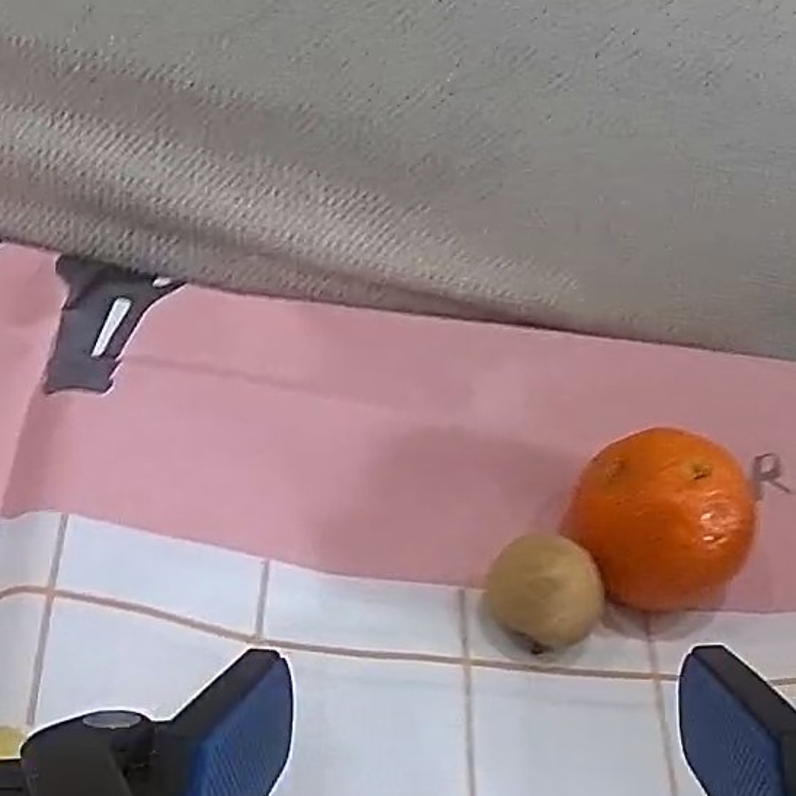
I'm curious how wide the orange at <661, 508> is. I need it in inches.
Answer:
1.7 in
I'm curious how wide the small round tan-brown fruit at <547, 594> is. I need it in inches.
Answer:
1.1 in
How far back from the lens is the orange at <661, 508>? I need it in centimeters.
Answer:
25.9 cm
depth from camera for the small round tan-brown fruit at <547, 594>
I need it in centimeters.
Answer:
24.9 cm
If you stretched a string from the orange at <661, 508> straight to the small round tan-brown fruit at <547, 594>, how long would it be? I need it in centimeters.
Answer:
3.5 cm
